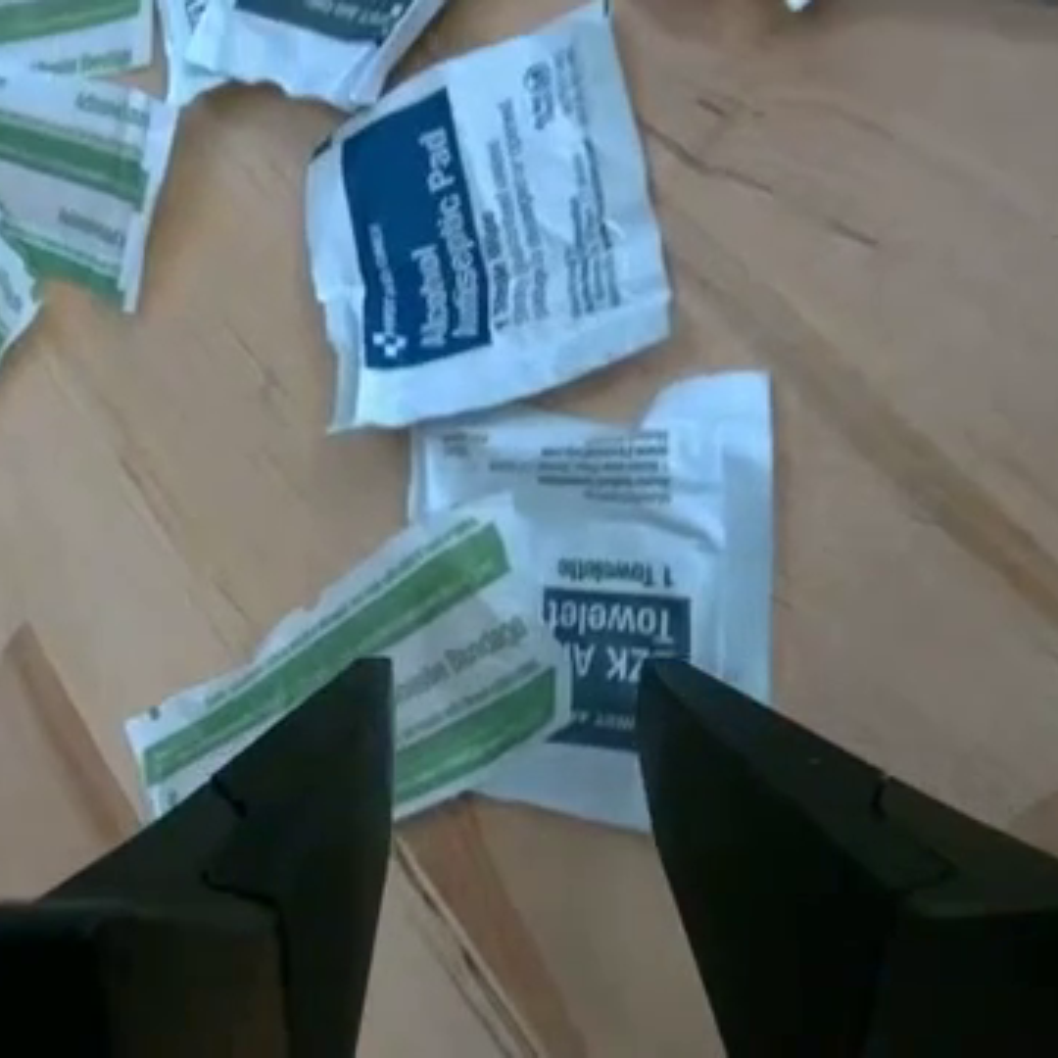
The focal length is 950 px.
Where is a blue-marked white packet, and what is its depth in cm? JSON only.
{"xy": [489, 268], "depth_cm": 12.8}
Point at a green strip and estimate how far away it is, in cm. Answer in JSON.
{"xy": [451, 577], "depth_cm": 13.3}
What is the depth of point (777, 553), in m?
0.11
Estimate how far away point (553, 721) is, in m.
0.12
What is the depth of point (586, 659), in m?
0.12
